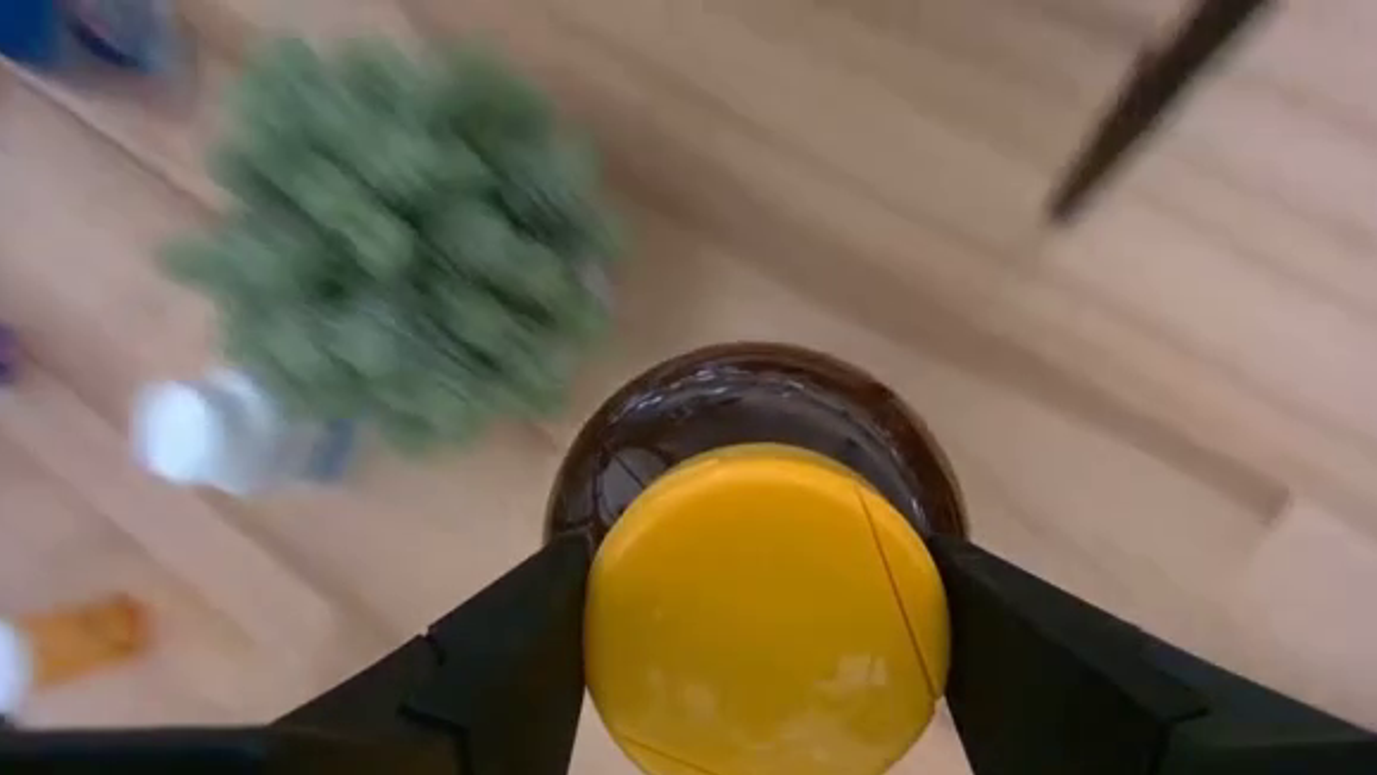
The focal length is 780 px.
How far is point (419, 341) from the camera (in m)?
0.236
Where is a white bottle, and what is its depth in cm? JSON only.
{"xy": [215, 436], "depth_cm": 31.3}
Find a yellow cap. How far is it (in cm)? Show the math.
Position in the image: (764, 626)
Edges: (633, 503), (892, 762)
Size in the image = sqrt((892 - 633)^2 + (762 - 503)^2) = 366 px
Actual size: about 4.5 cm
Distance = focal length * actual size / size in the image = 780 * 4.5 / 366 = 9.6 cm
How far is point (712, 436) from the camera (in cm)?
11.5
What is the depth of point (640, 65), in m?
0.341
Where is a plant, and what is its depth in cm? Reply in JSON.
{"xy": [395, 262], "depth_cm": 22.7}
